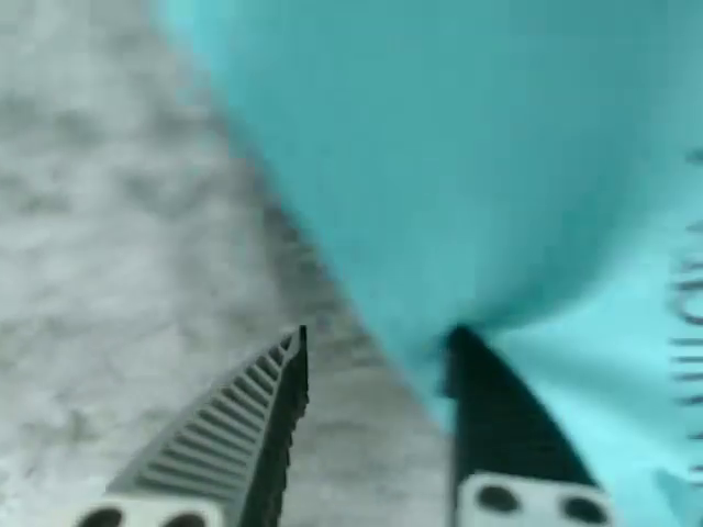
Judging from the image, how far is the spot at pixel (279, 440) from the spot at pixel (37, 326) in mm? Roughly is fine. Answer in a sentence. It's about 97 mm.
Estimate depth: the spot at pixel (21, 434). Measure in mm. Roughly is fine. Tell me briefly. About 189 mm from the camera.
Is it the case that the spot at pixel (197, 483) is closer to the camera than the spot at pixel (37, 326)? yes
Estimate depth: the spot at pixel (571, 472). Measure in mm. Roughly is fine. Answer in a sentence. The camera is 81 mm from the spot at pixel (571, 472).
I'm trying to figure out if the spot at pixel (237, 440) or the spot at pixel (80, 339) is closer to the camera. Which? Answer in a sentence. The spot at pixel (237, 440) is closer.
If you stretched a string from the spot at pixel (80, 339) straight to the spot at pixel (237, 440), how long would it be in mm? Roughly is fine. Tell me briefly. About 90 mm apart.
